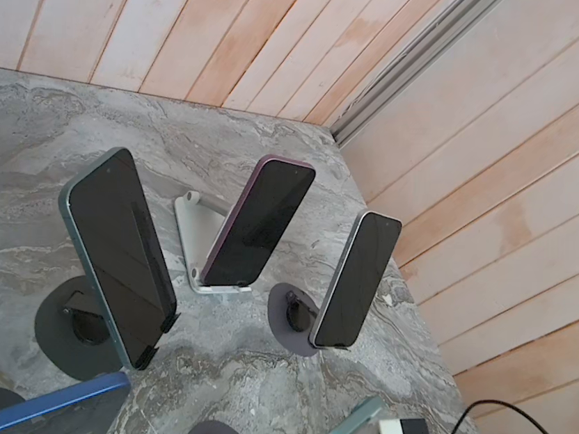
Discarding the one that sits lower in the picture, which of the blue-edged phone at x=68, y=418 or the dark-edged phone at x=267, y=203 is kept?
The dark-edged phone.
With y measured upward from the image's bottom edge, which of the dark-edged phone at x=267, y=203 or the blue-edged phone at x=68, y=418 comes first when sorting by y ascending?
The blue-edged phone.
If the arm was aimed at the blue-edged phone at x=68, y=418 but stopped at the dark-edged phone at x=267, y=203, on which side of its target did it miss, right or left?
Right.
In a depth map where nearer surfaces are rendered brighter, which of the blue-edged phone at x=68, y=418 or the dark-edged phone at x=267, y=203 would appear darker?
The dark-edged phone.
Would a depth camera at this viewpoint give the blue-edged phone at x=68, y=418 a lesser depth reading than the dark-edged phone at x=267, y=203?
Yes.
